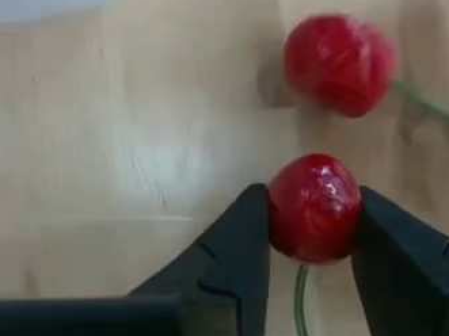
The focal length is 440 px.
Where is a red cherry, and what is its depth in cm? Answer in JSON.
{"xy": [314, 205], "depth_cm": 9.1}
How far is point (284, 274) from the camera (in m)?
0.117
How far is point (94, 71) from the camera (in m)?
0.120
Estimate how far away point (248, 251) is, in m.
0.071
